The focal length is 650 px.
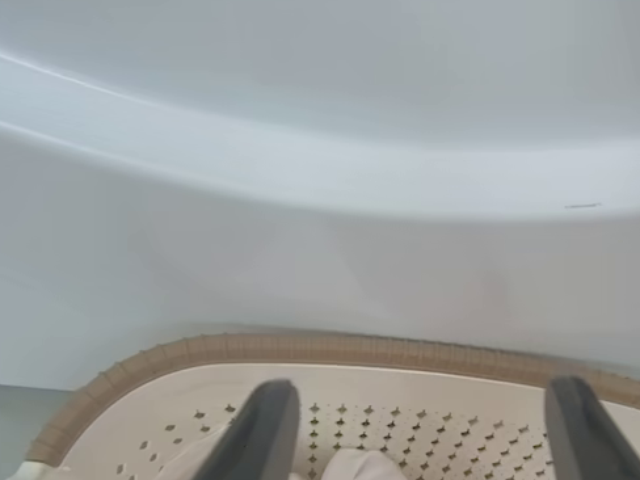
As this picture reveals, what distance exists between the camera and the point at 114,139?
195 millimetres

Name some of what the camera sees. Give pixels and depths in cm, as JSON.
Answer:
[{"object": "basket", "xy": [395, 349], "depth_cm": 26.8}]

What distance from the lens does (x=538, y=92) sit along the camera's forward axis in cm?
16.9

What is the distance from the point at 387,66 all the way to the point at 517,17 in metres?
0.035

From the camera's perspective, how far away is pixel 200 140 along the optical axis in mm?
196

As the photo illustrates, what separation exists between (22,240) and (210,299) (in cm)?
6.6

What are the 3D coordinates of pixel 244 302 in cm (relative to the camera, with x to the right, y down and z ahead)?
(-2.8, 2.5, 25.3)

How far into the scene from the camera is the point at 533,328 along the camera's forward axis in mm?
252

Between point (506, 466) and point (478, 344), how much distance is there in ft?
0.313

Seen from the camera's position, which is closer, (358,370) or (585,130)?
(585,130)

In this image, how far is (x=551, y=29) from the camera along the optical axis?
0.502 ft

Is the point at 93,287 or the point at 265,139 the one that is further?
the point at 93,287

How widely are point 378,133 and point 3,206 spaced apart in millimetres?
117

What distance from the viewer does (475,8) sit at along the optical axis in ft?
0.496

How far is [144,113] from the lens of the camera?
0.626ft

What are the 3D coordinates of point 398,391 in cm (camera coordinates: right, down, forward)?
(3.5, 6.9, 28.4)

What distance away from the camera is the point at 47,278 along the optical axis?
0.821ft

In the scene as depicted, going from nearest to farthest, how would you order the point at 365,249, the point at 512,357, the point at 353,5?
the point at 353,5 → the point at 365,249 → the point at 512,357
